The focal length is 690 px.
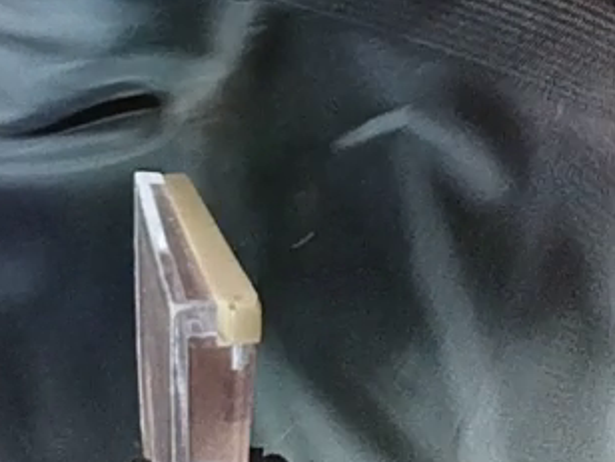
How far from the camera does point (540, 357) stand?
152 millimetres

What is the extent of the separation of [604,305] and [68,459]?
15.0 cm

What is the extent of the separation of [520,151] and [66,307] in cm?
13.0

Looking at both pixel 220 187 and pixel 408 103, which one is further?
pixel 220 187

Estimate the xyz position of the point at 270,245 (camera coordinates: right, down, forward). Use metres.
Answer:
(-0.010, 0.004, 0.192)

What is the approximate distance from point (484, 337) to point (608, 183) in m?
0.046

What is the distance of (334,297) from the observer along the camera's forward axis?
182mm

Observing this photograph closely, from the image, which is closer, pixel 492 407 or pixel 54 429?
pixel 492 407

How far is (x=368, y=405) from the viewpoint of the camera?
0.603 ft

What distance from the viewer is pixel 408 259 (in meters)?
0.166

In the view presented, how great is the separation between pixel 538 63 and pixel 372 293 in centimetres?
7.2

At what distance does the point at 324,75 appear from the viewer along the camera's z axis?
0.525 feet

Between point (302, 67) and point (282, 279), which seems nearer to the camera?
point (302, 67)

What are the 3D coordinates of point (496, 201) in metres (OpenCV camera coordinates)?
(0.041, -0.006, 0.145)

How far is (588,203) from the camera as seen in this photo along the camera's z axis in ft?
0.453

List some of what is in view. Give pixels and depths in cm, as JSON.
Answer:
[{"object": "thin flat case", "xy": [188, 341], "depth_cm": 7.7}]

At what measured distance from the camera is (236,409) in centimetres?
8.0

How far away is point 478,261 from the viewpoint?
15.4 centimetres
